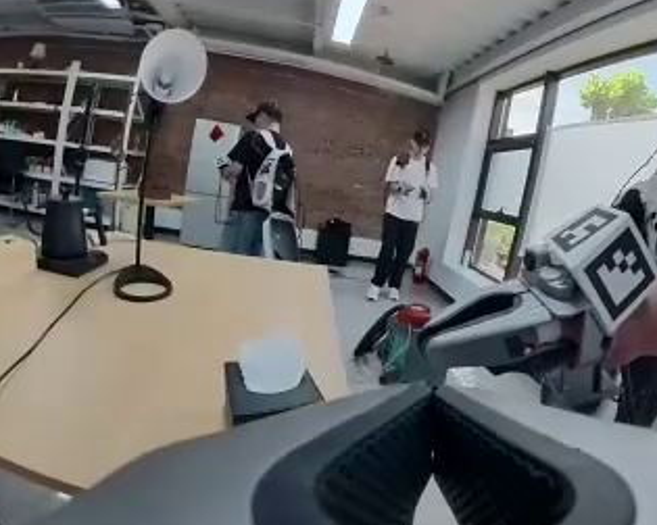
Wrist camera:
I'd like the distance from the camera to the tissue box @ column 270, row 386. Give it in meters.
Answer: 0.410m
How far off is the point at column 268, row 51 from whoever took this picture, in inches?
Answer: 141.9in
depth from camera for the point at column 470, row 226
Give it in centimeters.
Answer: 343.9cm
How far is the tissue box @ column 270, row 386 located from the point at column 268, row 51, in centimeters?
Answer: 430.7cm
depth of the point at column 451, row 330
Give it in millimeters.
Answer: 237mm
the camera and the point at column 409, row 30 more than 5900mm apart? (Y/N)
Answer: N
